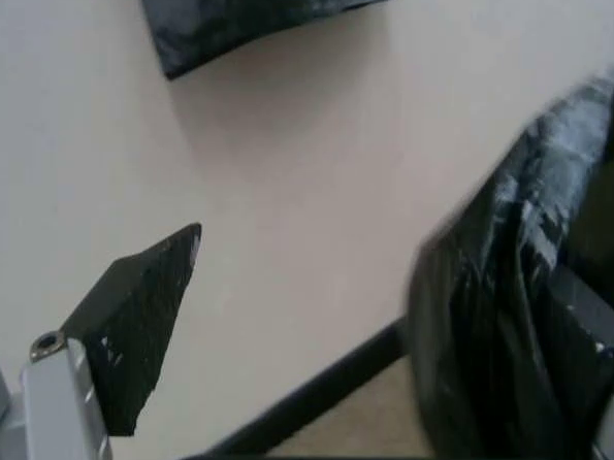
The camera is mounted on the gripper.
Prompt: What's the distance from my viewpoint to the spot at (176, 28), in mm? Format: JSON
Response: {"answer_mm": 314}

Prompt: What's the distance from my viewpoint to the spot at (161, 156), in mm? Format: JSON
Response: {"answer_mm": 367}

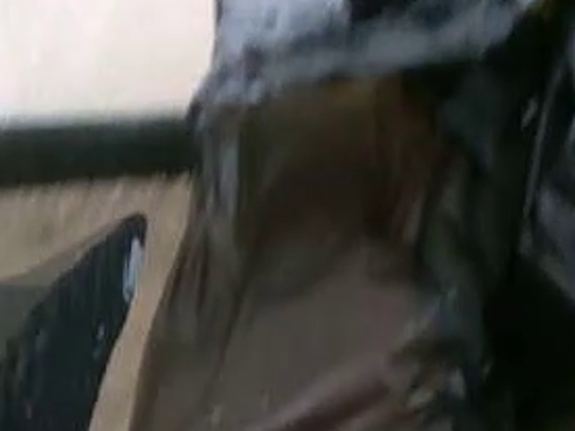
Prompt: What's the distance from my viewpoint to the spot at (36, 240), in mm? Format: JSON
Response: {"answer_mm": 511}

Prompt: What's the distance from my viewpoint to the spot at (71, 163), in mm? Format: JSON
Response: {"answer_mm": 516}

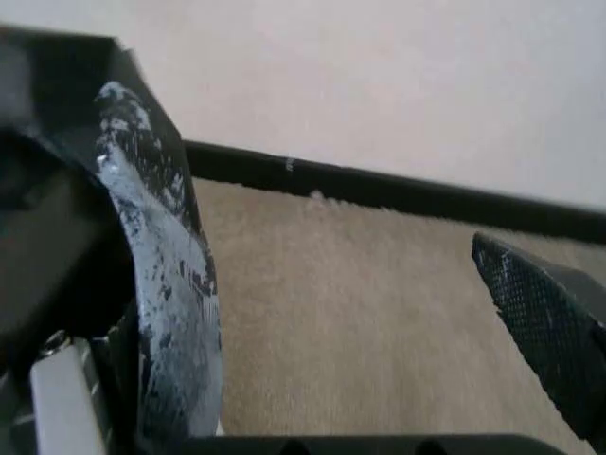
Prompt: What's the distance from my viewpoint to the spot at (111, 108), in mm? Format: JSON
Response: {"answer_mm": 80}

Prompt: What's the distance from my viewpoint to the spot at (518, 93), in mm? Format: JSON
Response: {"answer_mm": 365}

